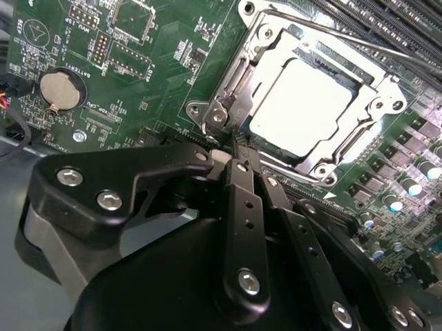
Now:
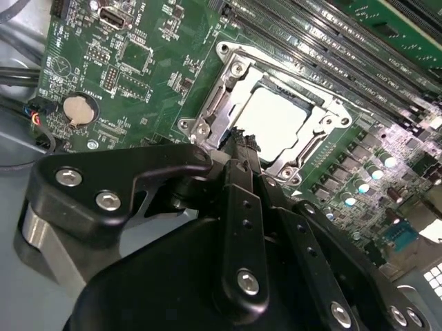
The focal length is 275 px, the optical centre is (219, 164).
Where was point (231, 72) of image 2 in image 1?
[258, 38]
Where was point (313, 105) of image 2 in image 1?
[360, 83]
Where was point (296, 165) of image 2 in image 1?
[332, 161]
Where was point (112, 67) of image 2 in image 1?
[103, 34]
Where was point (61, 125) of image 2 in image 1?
[40, 112]
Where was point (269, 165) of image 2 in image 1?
[300, 161]
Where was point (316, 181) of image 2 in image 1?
[355, 181]
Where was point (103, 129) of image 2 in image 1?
[93, 117]
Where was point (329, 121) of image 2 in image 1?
[379, 105]
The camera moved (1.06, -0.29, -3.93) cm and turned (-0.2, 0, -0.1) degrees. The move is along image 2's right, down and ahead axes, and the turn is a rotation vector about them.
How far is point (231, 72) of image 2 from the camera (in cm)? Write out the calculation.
Same point in image 1: (258, 38)
Lens distortion: small
Corrected for the turn = (258, 38) rotated by (0.2, 0, 0.1) degrees = (258, 37)
Parallax in y = 37 - 72 = -35 px
Pixels from centre = 37 - 164 = -127 px
Depth = (focal length * move down - pixels from centre * move ahead) / parallax = (275 * (-0.29) - (-127) * (-3.93)) / (-35) = (-79.75 - 499.11) / (-35) = -578.86 / (-35) = 16.5 cm
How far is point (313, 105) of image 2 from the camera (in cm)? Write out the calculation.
Same point in image 1: (360, 83)
Lens distortion: small
Corrected for the turn = (360, 83) rotated by (0.2, 0, 0.1) degrees = (360, 82)
Parallax in x = 360 - 313 = 47 px
Pixels from centre = 360 - 219 = 141 px
Depth = (focal length * move right - pixels from centre * move ahead) / parallax = (275 * 1.06 - 141 * (-3.93)) / 47 = (291.5 - (-554.13)) / 47 = 845.63 / 47 = 18.0 cm
